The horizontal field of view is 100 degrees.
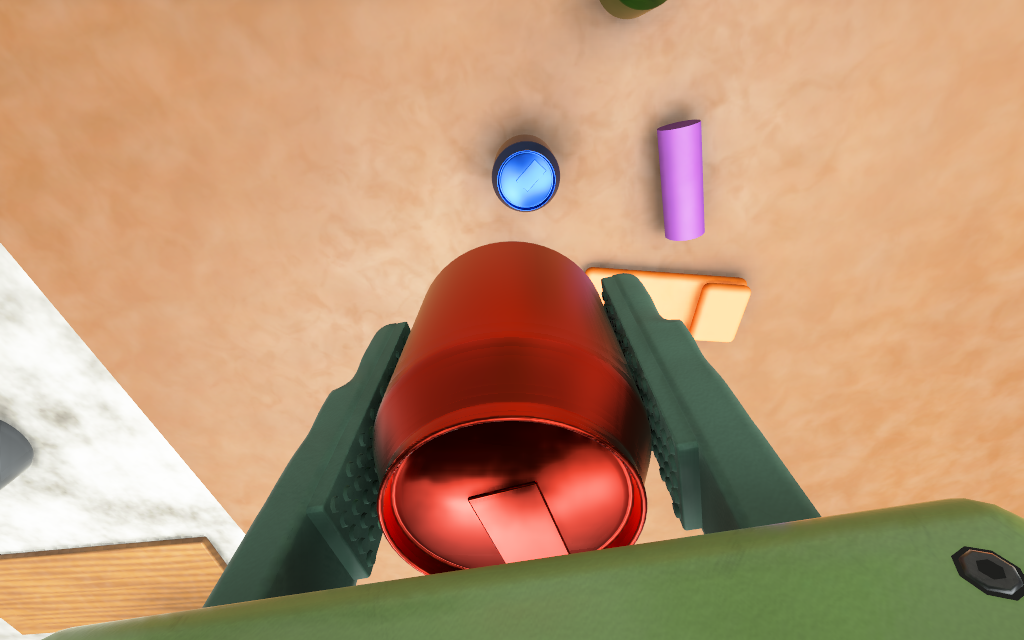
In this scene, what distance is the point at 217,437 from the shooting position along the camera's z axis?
633mm

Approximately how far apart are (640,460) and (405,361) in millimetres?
52

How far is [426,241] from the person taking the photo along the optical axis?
0.490 m

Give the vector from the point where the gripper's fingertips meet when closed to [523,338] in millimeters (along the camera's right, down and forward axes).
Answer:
(3, 4, -64)

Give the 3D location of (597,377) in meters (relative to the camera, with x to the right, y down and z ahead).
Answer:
(0.016, 0.011, 0.082)

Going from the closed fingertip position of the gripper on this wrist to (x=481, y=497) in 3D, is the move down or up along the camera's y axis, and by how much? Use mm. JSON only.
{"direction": "down", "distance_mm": 34}

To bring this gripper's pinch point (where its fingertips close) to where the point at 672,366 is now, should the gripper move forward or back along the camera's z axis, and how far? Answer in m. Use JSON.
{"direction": "back", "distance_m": 0.060}

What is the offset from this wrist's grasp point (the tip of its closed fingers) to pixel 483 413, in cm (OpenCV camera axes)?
(-0.4, 1.6, -7.5)

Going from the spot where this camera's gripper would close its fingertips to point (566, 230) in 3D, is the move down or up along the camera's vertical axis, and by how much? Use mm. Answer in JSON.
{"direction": "up", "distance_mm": 99}

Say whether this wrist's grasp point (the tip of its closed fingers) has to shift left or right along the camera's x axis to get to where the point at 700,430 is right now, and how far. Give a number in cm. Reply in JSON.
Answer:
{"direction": "right", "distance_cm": 3.1}

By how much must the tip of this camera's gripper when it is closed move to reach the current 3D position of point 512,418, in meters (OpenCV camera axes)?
(0.001, 0.017, -0.076)

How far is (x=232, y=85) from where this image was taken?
416mm

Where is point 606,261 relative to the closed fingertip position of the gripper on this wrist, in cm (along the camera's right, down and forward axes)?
(11.0, -6.7, 35.5)

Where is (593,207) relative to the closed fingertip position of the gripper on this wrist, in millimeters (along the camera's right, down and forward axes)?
(90, -122, 325)

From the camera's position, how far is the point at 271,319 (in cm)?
53.9

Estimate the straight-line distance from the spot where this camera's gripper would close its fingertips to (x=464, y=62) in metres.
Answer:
0.358

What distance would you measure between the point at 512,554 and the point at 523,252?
76 millimetres

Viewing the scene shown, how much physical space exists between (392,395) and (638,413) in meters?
0.049

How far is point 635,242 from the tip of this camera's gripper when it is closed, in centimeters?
38.2

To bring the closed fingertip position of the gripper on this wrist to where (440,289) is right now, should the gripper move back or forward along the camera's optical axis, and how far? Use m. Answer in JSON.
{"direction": "back", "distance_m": 0.029}
